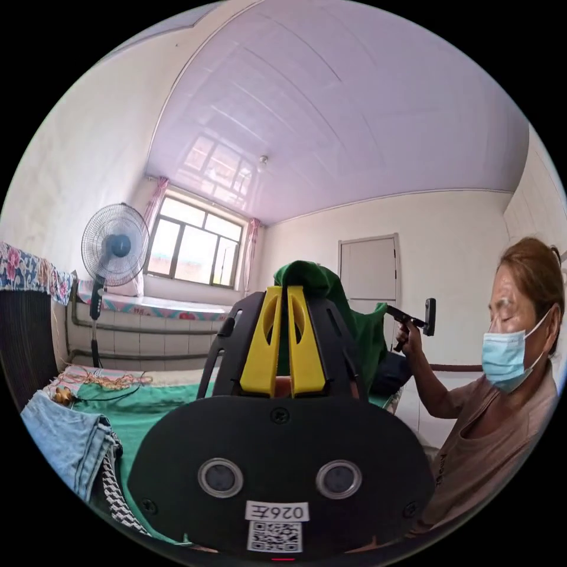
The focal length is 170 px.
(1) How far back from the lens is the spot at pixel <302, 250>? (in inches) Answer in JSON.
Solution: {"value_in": 217.3}
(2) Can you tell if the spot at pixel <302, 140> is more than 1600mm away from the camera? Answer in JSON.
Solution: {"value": true}
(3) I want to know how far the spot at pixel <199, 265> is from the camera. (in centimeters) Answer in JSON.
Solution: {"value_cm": 493.4}
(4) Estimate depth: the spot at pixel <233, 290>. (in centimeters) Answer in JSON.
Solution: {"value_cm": 582.5}
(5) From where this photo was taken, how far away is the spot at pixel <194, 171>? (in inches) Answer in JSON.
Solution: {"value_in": 133.3}
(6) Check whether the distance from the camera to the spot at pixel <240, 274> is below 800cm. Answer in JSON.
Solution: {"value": true}
